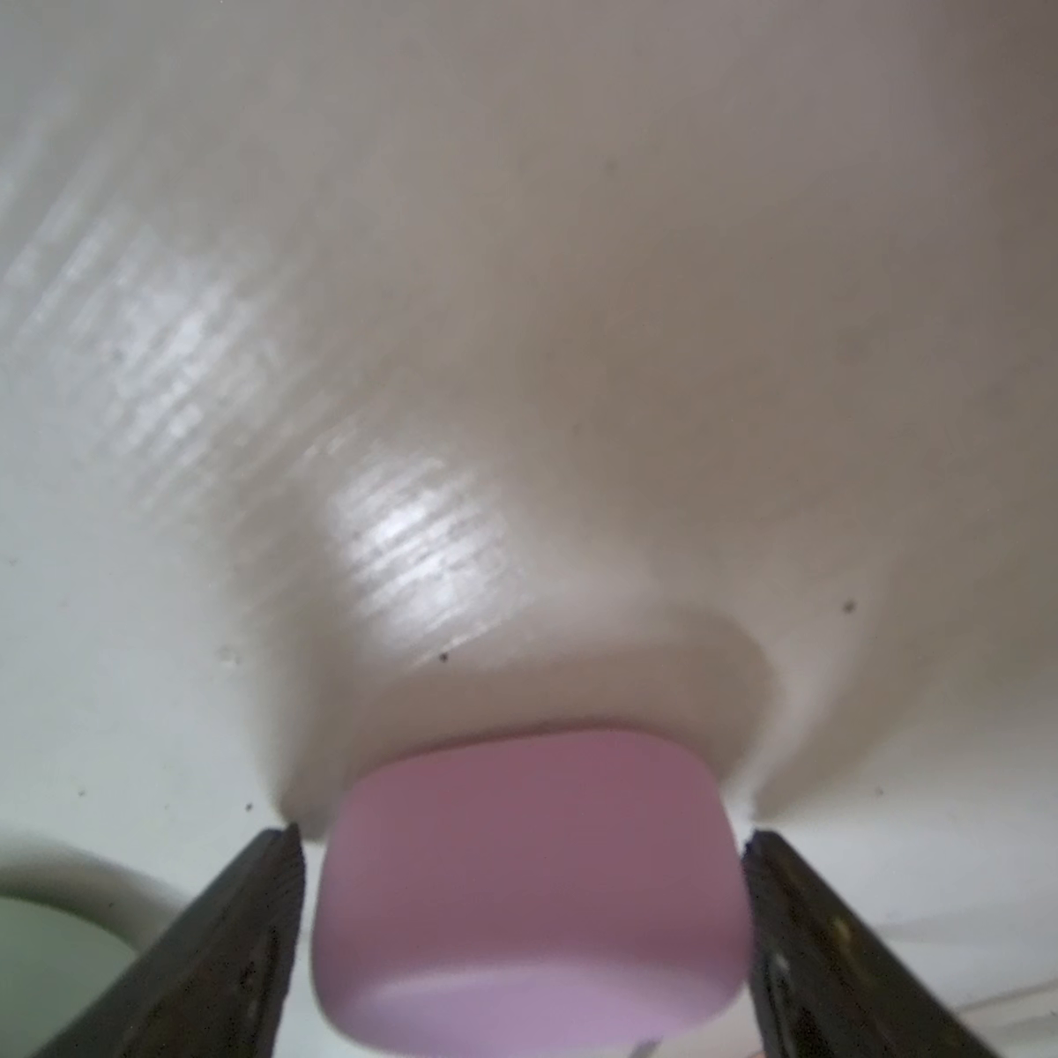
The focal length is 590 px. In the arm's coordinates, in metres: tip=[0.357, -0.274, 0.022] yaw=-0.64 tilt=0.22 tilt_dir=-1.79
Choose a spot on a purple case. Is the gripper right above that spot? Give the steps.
Purple case: pixel (526, 897)
Going straight down, the gripper lands at: (515, 816)
Offset right in the image ≈ -0.001 m
Offset up in the image ≈ 0.026 m, after correcting for the viewing angle (in raw pixels, the point is below the landing spot)
Image right, in the arm's axes = (cos(yaw), sin(yaw)) = (cos(-0.64), sin(-0.64)) = (0.802, -0.597)
Image up, in the arm's axes = (-sin(yaw), cos(yaw)) = (0.597, 0.802)
Move = offset right * image right + offset up * image up = -0.001 * (0.802, -0.597) + 0.026 * (0.597, 0.802) = (0.015, 0.021) m
Goal = tip + move = (0.357, -0.274) + (0.015, 0.021) = (0.372, -0.253) m
Distance to move = sqrt(0.015^2 + 0.021^2) = 0.026 m
Lined up (within 0.02 m)? 0.026 >= 0.02, so no
